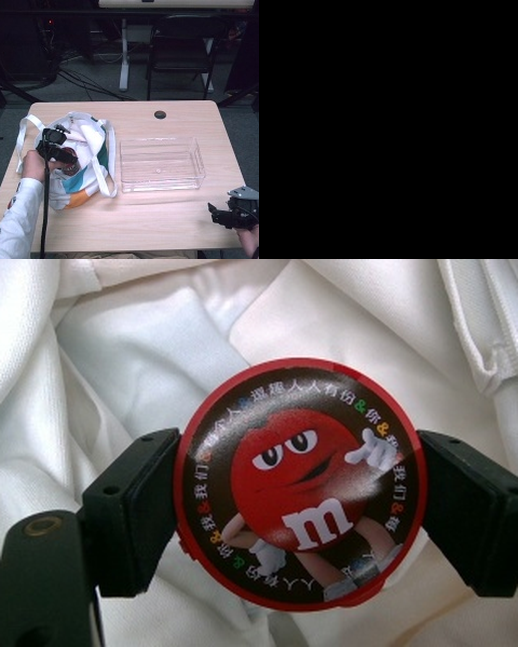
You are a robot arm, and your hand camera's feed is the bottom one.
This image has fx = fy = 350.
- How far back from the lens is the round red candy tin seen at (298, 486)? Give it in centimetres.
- 8.1 cm
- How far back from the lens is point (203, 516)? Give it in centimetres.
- 8.3 cm
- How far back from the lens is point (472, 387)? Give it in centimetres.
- 15.8 cm
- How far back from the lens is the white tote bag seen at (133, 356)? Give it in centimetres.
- 18.4 cm
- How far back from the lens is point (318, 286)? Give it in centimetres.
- 17.6 cm
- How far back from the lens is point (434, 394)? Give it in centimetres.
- 16.9 cm
